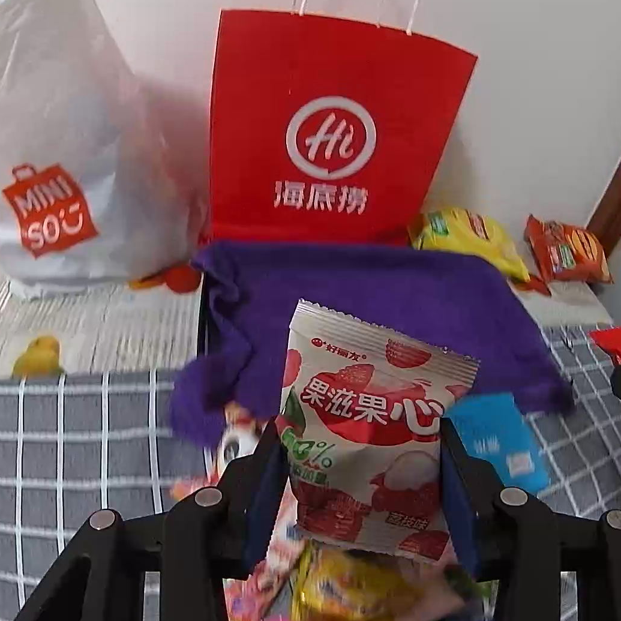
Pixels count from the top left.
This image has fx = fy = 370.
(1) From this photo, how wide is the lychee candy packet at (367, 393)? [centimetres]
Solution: ~4.7 cm
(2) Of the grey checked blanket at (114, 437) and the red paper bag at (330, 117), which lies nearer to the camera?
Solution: the grey checked blanket
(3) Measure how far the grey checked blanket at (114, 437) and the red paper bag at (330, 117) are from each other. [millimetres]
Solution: ~324 mm
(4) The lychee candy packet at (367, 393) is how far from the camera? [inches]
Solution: ~4.2 in
